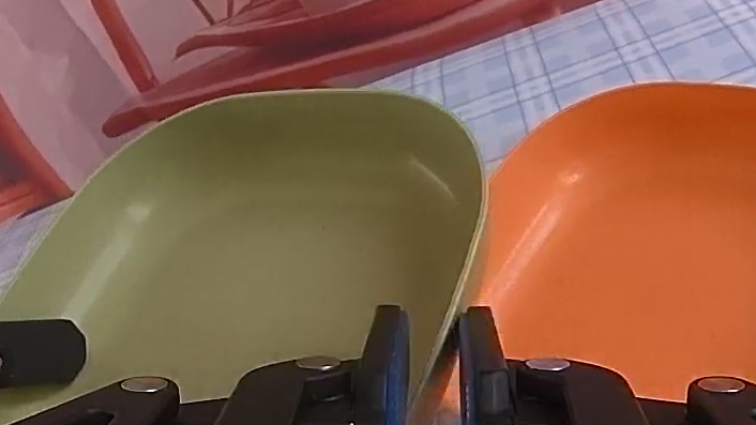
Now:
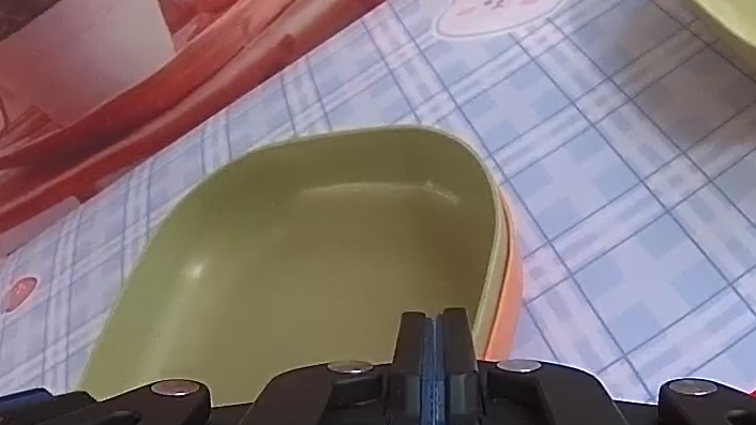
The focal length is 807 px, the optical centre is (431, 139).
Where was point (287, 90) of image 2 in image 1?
[606, 23]
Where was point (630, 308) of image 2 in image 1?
out of view
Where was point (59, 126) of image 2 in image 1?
[307, 15]
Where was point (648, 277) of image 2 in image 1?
out of view
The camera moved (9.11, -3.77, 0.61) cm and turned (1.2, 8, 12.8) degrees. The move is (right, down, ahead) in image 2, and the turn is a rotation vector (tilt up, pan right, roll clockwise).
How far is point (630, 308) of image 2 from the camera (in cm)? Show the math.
Match in image 1: out of view, so can't triangulate
Estimated depth ≈ 22.2 cm
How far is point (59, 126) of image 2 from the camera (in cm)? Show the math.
Match in image 1: (307, 15)
Lens distortion: too large to triangulate
Estimated depth ≈ 55.4 cm
